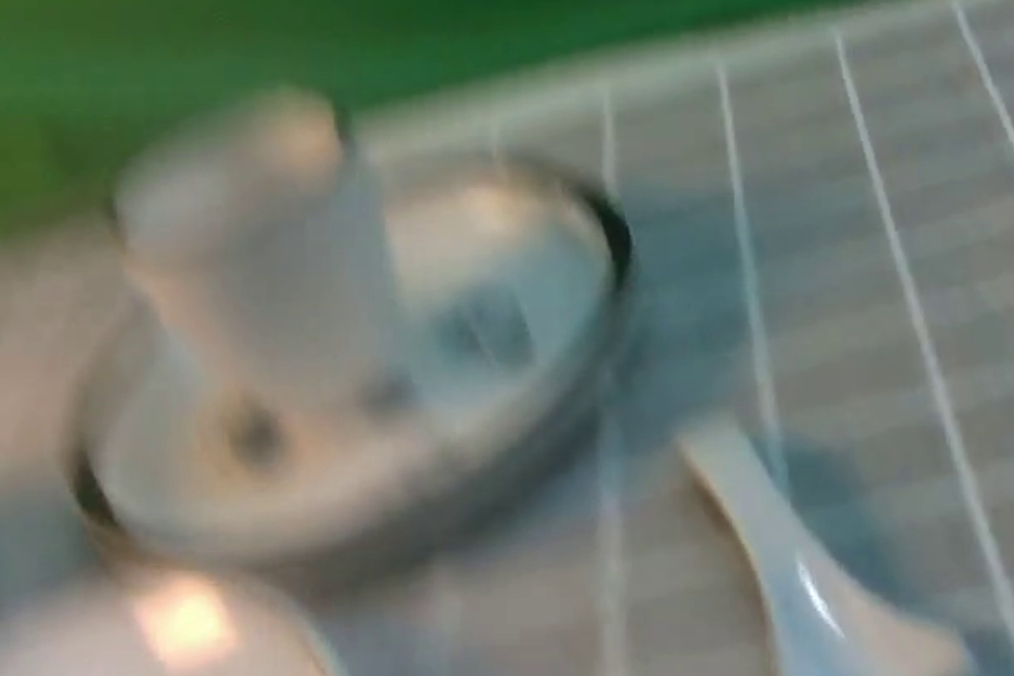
Edge to edge, how wide is the cup?
(A) 25.1 cm
(B) 7.2 cm
(C) 13.4 cm
(D) 46.8 cm
=> B
How far apart, point to point, are the spoon at (875, 665) and the cup at (257, 326)?
(A) 21.7 cm
(B) 44.4 cm
(C) 5.2 cm
(D) 10.6 cm
=> A
how long is the cup actually, not in the image
(A) 16.3 cm
(B) 10.2 cm
=> B
Order the cup and the spoon by distance to the camera: which is closest?
(A) the cup
(B) the spoon
=> B
